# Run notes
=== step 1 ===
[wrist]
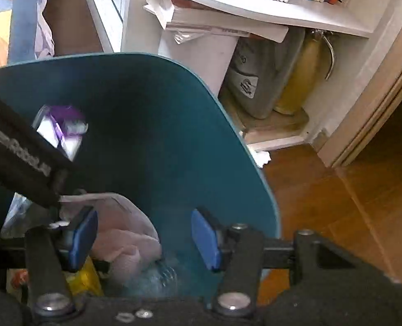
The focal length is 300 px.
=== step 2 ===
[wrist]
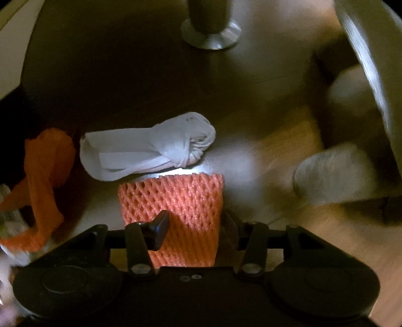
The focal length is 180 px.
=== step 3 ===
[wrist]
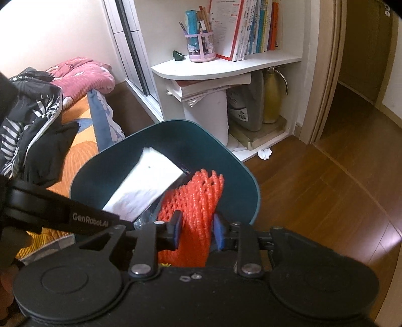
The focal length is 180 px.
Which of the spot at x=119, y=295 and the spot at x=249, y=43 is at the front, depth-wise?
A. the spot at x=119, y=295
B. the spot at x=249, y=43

A

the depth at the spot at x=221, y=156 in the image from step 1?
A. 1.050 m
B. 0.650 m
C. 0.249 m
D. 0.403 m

C

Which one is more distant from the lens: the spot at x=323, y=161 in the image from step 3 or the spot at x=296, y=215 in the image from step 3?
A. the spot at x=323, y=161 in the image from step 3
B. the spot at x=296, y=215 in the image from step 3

A

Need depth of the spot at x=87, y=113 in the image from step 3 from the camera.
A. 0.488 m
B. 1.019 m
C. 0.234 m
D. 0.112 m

A

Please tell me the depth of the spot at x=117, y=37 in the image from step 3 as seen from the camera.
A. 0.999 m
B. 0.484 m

A

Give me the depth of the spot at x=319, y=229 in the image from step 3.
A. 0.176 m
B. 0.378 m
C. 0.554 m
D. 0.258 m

C

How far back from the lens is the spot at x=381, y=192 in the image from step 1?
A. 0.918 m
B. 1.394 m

A

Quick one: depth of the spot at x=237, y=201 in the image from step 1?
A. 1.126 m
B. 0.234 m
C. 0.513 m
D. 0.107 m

B

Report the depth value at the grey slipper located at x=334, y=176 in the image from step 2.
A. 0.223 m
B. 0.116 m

B

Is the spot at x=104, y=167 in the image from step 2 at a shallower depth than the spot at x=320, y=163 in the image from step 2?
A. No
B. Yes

A

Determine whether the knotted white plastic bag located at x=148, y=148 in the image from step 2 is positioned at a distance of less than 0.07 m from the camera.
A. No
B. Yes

A

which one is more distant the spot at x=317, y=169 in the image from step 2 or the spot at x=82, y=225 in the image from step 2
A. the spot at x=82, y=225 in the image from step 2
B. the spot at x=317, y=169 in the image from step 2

A

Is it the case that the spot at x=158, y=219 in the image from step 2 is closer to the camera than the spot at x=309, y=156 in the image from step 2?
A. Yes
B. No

A

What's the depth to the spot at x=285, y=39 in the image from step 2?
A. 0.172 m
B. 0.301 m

A

